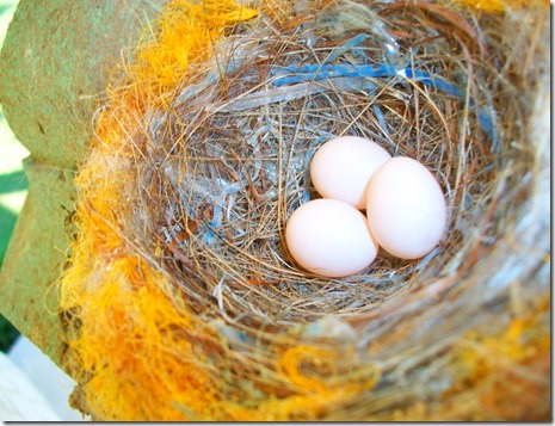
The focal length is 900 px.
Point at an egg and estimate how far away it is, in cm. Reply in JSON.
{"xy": [406, 208], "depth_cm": 15.7}
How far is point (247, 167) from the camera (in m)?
0.185
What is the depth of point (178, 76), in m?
0.176
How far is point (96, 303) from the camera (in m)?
0.151
